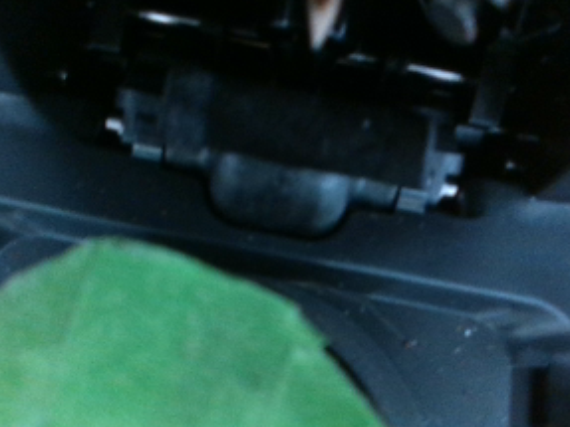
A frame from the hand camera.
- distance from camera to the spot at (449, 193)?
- Approximately 10.4 centimetres.
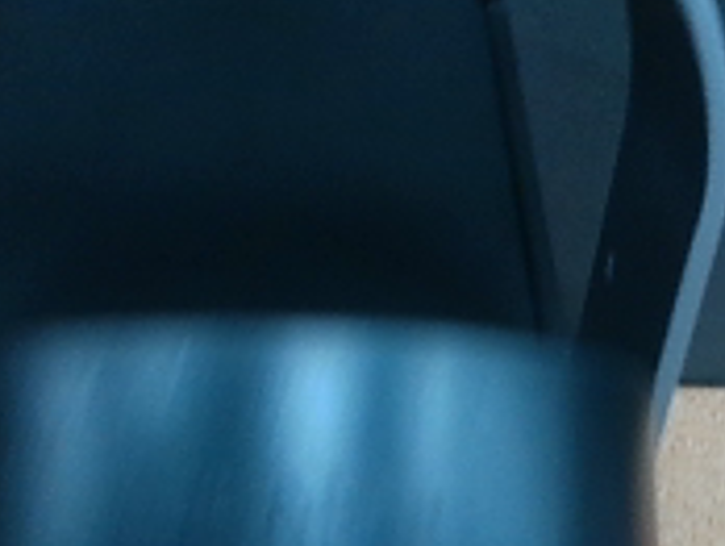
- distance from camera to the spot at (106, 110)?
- Approximately 26.6 centimetres.
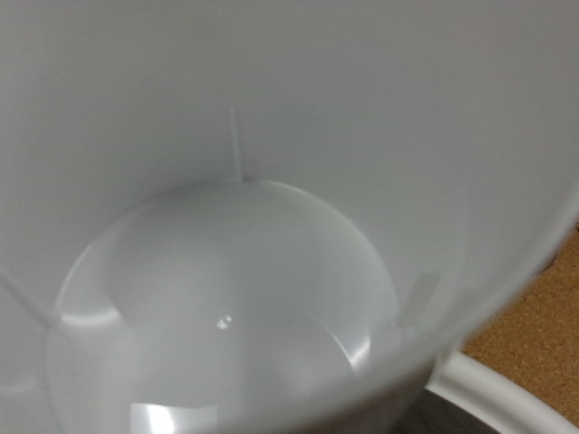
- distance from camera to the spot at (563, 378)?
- Approximately 41.7 centimetres.
